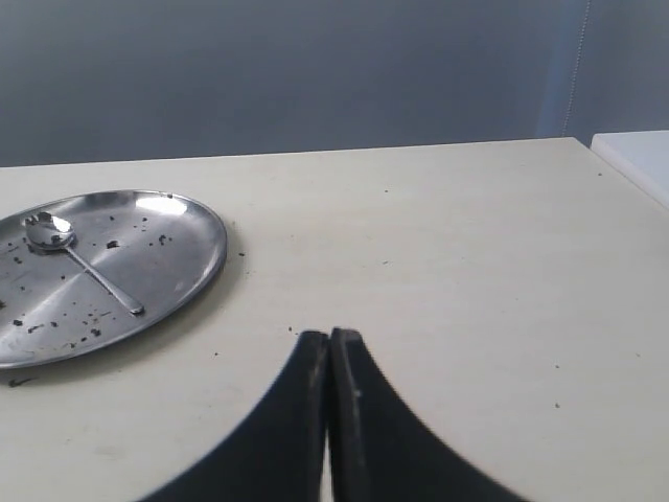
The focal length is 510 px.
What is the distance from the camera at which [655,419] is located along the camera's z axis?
1.006ft

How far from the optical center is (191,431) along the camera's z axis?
0.312 meters

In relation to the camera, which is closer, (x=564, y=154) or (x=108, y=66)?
(x=564, y=154)

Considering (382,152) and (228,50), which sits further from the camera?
(228,50)

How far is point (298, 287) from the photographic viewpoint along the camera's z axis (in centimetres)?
42.6

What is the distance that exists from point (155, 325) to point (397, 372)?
18.6cm

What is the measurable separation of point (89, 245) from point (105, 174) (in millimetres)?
169

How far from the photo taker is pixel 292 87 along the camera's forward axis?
0.861m

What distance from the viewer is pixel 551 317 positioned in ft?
1.261

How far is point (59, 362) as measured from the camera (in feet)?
1.195

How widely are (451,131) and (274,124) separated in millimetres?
308

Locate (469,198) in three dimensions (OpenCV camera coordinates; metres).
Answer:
(0.144, -0.033, 0.541)

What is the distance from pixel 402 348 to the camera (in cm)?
36.3

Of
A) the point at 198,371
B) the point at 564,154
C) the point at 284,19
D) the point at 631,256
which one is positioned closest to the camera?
the point at 198,371

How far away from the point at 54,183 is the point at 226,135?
336mm

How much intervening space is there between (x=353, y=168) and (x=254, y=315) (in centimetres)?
27.1

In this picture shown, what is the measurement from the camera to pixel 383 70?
2.786 ft

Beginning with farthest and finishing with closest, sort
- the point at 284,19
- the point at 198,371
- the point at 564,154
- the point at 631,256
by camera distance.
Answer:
the point at 284,19 → the point at 564,154 → the point at 631,256 → the point at 198,371

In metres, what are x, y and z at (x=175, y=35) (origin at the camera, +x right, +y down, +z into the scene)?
(-0.248, -0.305, 0.816)

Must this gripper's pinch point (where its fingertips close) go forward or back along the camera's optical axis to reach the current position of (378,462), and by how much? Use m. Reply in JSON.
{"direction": "back", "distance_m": 0.053}

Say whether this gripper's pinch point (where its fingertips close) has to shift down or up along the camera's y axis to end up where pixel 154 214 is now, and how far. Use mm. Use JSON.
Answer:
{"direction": "up", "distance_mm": 47}

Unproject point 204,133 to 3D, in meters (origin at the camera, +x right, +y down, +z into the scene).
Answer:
(-0.223, -0.167, 0.898)

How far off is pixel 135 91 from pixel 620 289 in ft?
2.512

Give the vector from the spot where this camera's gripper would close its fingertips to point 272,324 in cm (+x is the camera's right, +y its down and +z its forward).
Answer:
(-4.5, 4.0, 26.8)

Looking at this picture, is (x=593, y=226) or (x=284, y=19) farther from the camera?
(x=284, y=19)

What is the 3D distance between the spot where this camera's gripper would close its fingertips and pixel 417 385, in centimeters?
23.2

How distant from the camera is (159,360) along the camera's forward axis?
0.363 m
